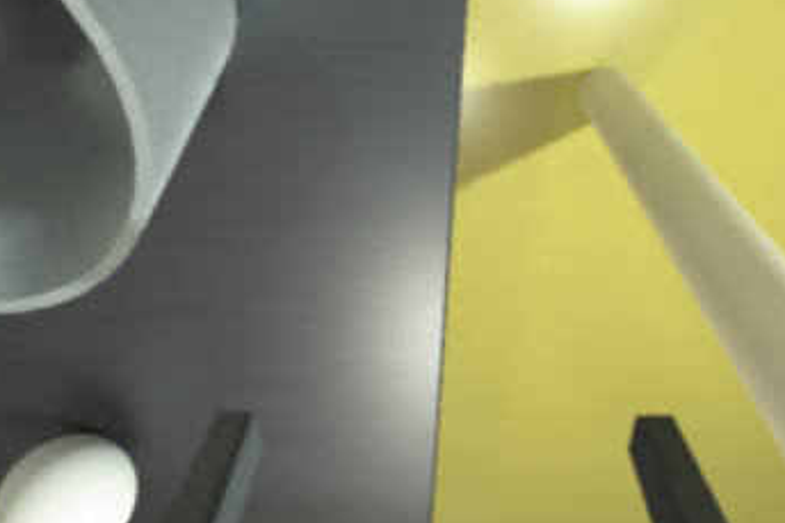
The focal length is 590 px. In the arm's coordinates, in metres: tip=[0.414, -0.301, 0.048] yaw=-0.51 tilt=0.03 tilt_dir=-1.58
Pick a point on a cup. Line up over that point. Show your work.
Cup: at (17, 78)
Going straight down, the gripper lands at: (442, 195)
Error right in the image ≈ -0.126 m
Error up in the image ≈ 0.057 m
Image right, in the arm's axes = (cos(yaw), sin(yaw)) = (cos(-0.51), sin(-0.51)) = (0.873, -0.488)
Image up, in the arm's axes = (-sin(yaw), cos(yaw)) = (0.488, 0.873)
Move = error right × image right + error up × image up = -0.126 × (0.873, -0.488) + 0.057 × (0.488, 0.873) = (-0.082, 0.111) m
Goal = tip + move = (0.414, -0.301) + (-0.082, 0.111) = (0.332, -0.190) m
Length of the move = √((-0.082)² + 0.111²) = 0.138 m
Lined up before moving (within 0.02 m)? 0.138 ≥ 0.02, so no
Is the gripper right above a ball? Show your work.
Ball: at (65, 501)
Going straight down, the gripper lands at: (442, 195)
Error right in the image ≈ -0.164 m
Error up in the image ≈ -0.126 m
Image right, in the arm's axes = (cos(yaw), sin(yaw)) = (cos(-0.51), sin(-0.51)) = (0.873, -0.488)
Image up, in the arm's axes = (-sin(yaw), cos(yaw)) = (0.488, 0.873)
Move = error right × image right + error up × image up = -0.164 × (0.873, -0.488) + (-0.126) × (0.488, 0.873) = (-0.205, -0.030) m
Goal = tip + move = (0.414, -0.301) + (-0.205, -0.030) = (0.209, -0.331) m
Length of the move = √((-0.205)² + (-0.030)²) = 0.207 m
Lined up (within 0.02 m)? 0.207 ≥ 0.02, so no
